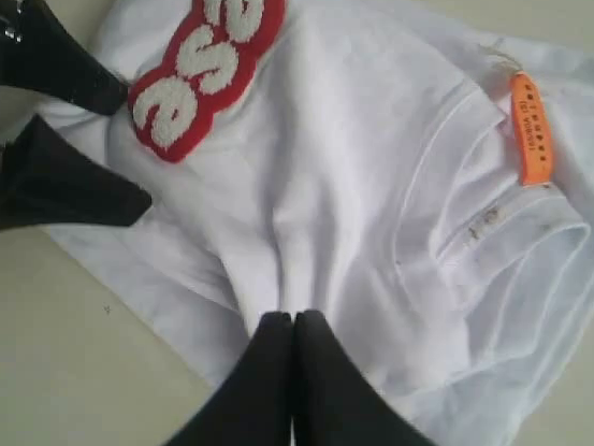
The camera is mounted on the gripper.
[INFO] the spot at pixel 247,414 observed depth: 7.7 centimetres
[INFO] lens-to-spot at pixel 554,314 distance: 25.5 centimetres
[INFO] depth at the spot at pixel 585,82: 26.7 centimetres
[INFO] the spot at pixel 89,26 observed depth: 34.3 centimetres
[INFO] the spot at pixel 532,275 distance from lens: 25.9 centimetres
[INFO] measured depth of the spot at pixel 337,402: 8.1 centimetres
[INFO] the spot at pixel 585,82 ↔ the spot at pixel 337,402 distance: 25.1 centimetres
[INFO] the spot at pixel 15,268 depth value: 33.2 centimetres
